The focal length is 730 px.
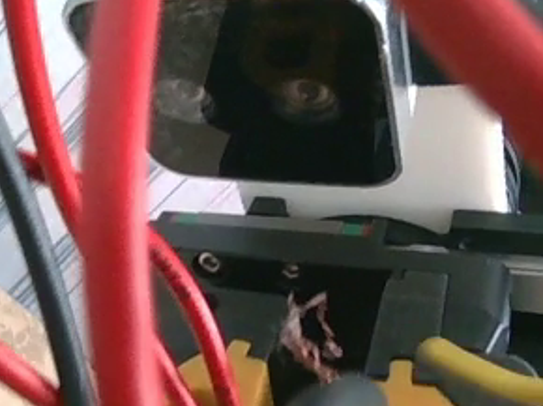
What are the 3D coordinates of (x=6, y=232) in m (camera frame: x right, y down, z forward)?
(-0.266, 0.030, 0.718)

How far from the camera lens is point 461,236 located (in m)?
0.140

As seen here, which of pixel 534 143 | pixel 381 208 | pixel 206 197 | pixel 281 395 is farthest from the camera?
pixel 206 197

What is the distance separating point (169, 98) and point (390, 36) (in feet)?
0.107

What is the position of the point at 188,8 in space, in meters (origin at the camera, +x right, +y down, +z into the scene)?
(-0.010, -0.024, 0.091)

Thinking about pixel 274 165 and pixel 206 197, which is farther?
pixel 206 197

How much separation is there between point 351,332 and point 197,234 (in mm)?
36

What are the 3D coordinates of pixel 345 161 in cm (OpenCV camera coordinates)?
(1.1, -0.6, 10.8)

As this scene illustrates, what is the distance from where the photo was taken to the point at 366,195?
149 mm

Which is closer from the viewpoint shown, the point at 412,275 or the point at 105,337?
the point at 105,337

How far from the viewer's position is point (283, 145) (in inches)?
4.24

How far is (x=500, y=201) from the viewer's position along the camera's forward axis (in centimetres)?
14.2

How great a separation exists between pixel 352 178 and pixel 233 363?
3.7cm

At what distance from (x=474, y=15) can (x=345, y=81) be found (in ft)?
0.178

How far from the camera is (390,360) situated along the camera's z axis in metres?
0.115

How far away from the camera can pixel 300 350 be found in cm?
13.1

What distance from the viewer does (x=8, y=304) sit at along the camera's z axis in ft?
2.133

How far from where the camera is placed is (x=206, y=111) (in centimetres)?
10.5

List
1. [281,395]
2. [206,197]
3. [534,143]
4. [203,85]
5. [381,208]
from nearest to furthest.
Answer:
[534,143] < [203,85] < [281,395] < [381,208] < [206,197]

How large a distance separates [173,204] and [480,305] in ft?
1.979

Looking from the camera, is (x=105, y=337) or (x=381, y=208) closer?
(x=105, y=337)

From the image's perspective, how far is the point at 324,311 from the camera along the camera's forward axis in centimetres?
13.4
